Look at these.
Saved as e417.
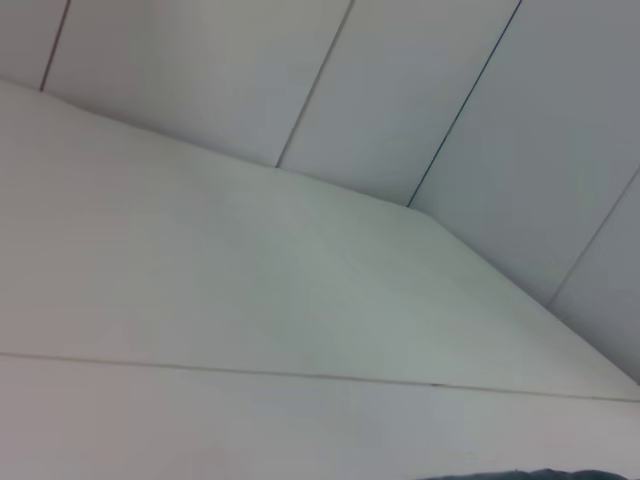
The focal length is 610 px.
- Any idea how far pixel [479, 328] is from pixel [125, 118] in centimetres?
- around 58.9 cm
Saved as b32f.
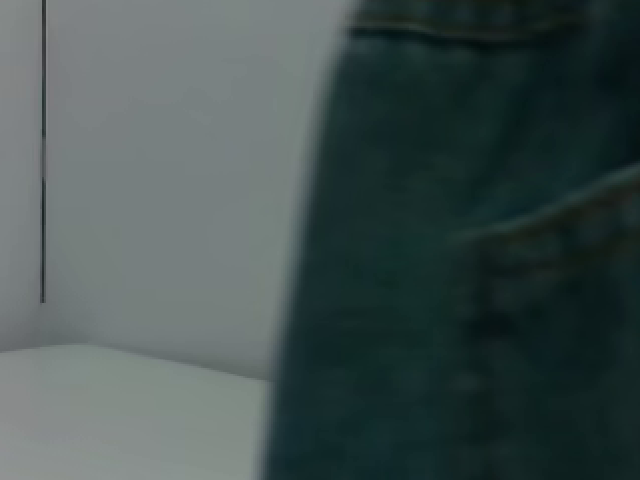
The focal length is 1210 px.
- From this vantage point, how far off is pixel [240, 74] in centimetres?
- around 99.6 cm
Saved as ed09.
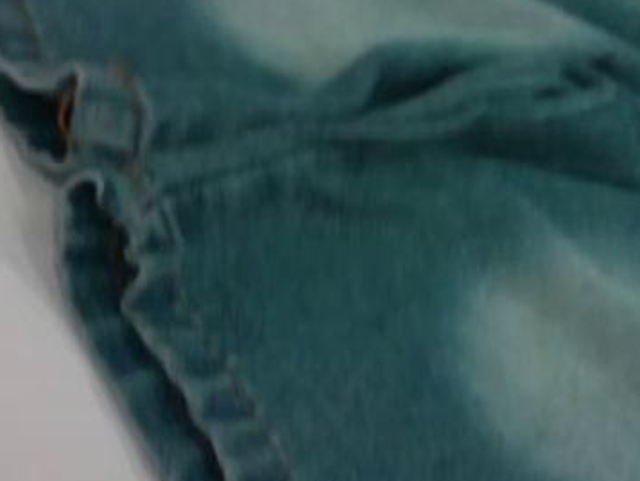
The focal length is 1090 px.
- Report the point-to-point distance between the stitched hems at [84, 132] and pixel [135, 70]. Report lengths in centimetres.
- around 4.2 cm
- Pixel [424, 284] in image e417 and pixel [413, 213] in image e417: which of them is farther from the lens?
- pixel [413, 213] in image e417
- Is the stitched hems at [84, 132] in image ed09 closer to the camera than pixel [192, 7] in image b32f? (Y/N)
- Y
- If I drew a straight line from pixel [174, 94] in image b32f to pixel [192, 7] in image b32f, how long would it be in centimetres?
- around 7.6 cm
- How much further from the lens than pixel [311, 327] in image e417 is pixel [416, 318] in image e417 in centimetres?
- around 14.2 cm
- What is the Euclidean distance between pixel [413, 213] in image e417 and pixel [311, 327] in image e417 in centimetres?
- around 69.8 cm
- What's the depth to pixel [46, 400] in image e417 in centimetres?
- around 35.7 cm
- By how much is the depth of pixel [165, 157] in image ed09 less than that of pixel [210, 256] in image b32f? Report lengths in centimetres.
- 77.6 cm
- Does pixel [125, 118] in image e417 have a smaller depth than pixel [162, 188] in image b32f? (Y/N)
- Y
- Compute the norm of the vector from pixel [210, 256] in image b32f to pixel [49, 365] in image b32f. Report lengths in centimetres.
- around 16.7 cm
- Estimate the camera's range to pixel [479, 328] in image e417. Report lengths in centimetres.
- around 79.1 cm
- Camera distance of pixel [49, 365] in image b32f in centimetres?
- around 102.4 cm
